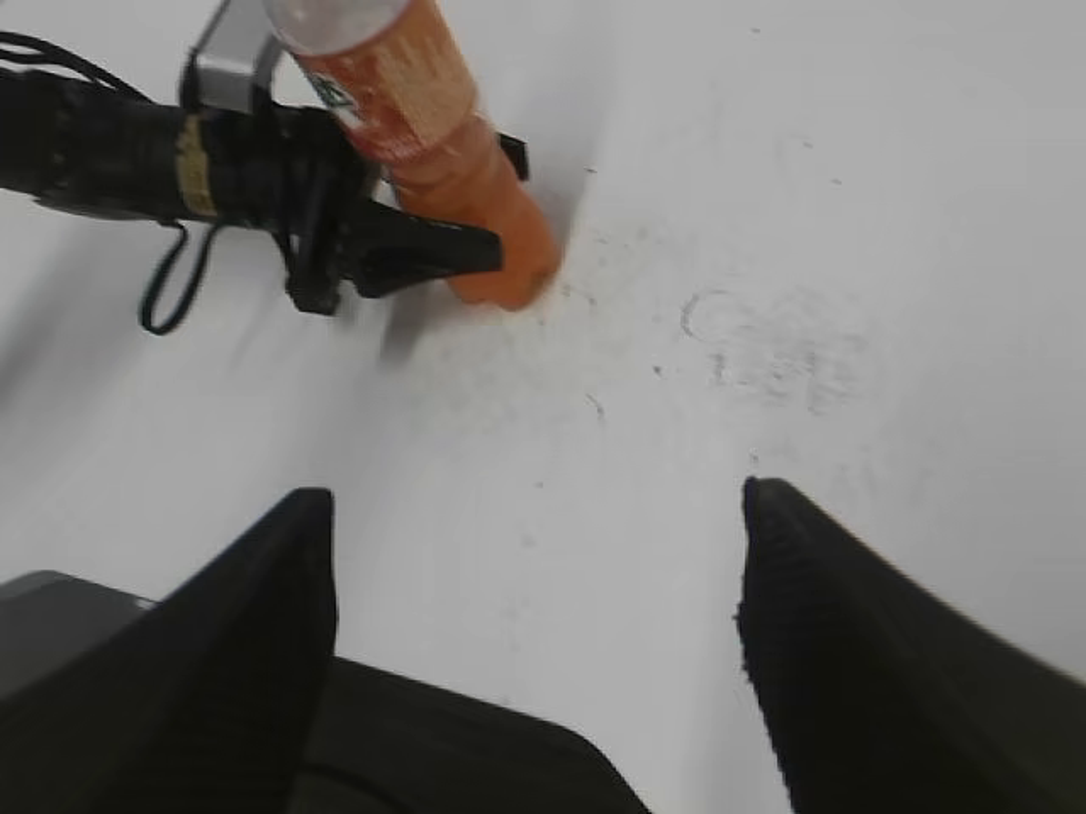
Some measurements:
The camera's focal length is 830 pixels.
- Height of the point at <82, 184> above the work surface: 11.6 centimetres
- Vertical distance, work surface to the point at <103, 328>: 0.0 centimetres
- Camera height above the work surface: 33.7 centimetres
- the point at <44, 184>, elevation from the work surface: 12.2 centimetres
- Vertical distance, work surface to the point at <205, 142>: 11.4 centimetres
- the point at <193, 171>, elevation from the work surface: 10.8 centimetres
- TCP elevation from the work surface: 22.6 centimetres
